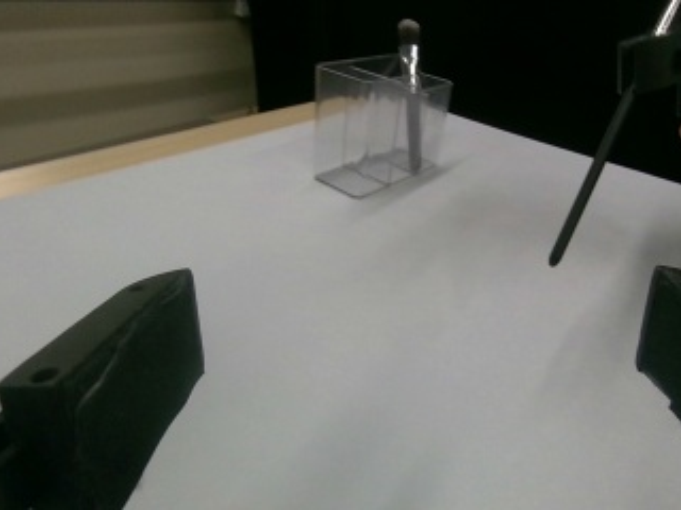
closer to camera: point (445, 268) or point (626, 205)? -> point (445, 268)
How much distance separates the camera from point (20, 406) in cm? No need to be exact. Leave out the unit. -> 6
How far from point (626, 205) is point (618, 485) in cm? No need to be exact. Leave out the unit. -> 32
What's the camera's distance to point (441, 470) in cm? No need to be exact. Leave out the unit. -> 20
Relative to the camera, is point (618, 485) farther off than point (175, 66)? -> no
